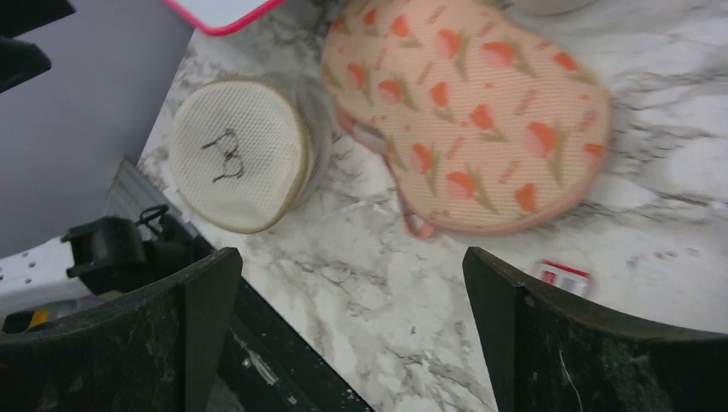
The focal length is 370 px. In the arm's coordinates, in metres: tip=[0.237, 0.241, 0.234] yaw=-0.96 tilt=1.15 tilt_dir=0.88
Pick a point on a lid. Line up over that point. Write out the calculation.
Lid: pixel (239, 137)
Where the gripper would land: (485, 268)
Gap right in the picture ~ -0.216 m
Gap up in the picture ~ 0.138 m
Picture right, in the arm's axes = (cos(yaw), sin(yaw)) = (cos(-0.96), sin(-0.96)) = (0.574, -0.819)
Picture up, in the arm's axes = (-sin(yaw), cos(yaw)) = (0.819, 0.574)
Move = gap right * picture right + gap up * picture up = -0.216 * (0.574, -0.819) + 0.138 * (0.819, 0.574) = (-0.011, 0.256) m
Target = tip + move = (0.237, 0.241) + (-0.011, 0.256) = (0.226, 0.497) m
Length of the move = sqrt((-0.011)**2 + 0.256**2) = 0.256 m
Already lined up (within 0.02 m)? 0.256 >= 0.02, so no
